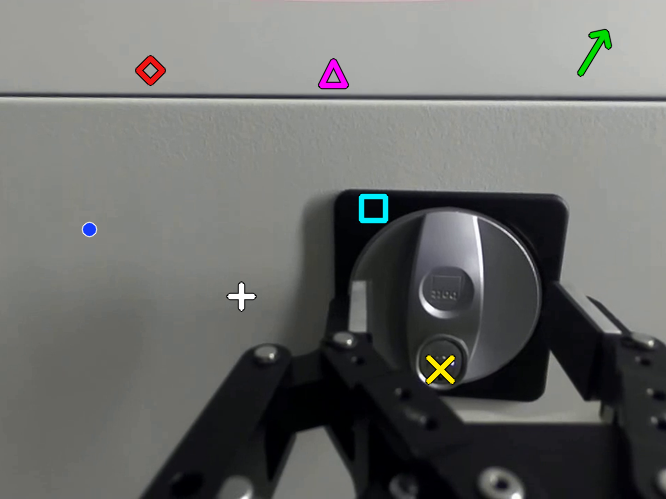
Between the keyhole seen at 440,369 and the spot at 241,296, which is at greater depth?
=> The spot at 241,296.
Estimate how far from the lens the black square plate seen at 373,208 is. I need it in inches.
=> Approximately 7.8 in.
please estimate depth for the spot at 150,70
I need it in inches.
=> Approximately 8.9 in.
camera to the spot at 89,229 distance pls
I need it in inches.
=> Approximately 8.9 in.
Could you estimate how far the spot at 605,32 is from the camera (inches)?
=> Approximately 7.7 in.
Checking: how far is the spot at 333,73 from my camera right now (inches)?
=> Approximately 8.5 in.
